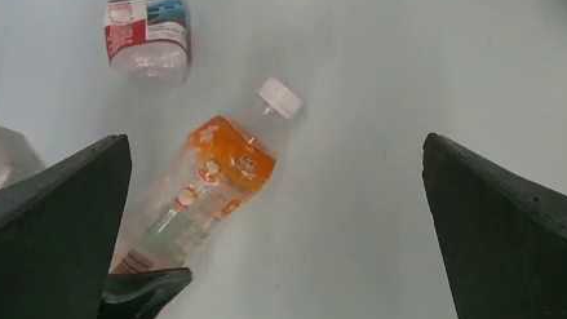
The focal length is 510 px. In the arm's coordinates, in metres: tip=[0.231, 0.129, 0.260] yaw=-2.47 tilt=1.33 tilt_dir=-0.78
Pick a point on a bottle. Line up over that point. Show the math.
Bottle: at (225, 162)
Spot straight below the gripper: (432, 240)
Offset right in the picture ≈ -0.116 m
Offset up in the picture ≈ 0.049 m
Picture right, in the arm's axes = (cos(yaw), sin(yaw)) = (cos(-2.47), sin(-2.47)) = (-0.783, -0.622)
Picture up, in the arm's axes = (-sin(yaw), cos(yaw)) = (0.622, -0.783)
Move = offset right × picture right + offset up × picture up = -0.116 × (-0.783, -0.622) + 0.049 × (0.622, -0.783) = (0.121, 0.034) m
New position = tip + move = (0.231, 0.129) + (0.121, 0.034) = (0.352, 0.163) m
Distance to move = √(0.121² + 0.034²) = 0.126 m
Lined up before the move (within 0.02 m)? 0.126 ≥ 0.02, so no
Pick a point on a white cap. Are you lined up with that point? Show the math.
White cap: at (282, 100)
Spot straight below the gripper: (432, 240)
Offset right in the picture ≈ -0.112 m
Offset up in the picture ≈ 0.123 m
Picture right, in the arm's axes = (cos(yaw), sin(yaw)) = (cos(-2.47), sin(-2.47)) = (-0.783, -0.622)
Picture up, in the arm's axes = (-sin(yaw), cos(yaw)) = (0.622, -0.783)
Move = offset right × picture right + offset up × picture up = -0.112 × (-0.783, -0.622) + 0.123 × (0.622, -0.783) = (0.164, -0.027) m
New position = tip + move = (0.231, 0.129) + (0.164, -0.027) = (0.395, 0.102) m
Distance to move = √(0.164² + (-0.027)²) = 0.166 m
Lined up (within 0.02 m)? 0.166 ≥ 0.02, so no
